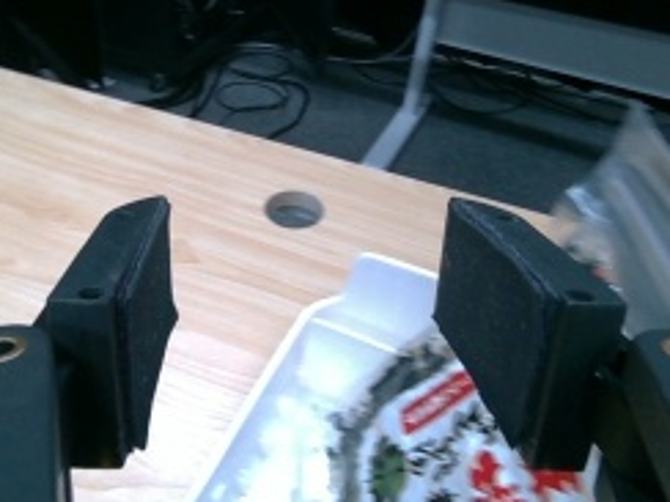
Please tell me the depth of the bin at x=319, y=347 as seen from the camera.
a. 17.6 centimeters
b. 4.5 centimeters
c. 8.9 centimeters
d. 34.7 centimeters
d.
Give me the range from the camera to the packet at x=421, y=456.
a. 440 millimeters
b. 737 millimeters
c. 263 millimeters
c.
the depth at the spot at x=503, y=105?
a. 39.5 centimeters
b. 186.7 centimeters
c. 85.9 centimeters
b.
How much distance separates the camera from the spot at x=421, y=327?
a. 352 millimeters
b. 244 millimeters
a.
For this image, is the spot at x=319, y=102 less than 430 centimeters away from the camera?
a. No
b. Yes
b.
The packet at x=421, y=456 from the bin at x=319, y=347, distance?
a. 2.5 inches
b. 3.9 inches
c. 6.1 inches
b.
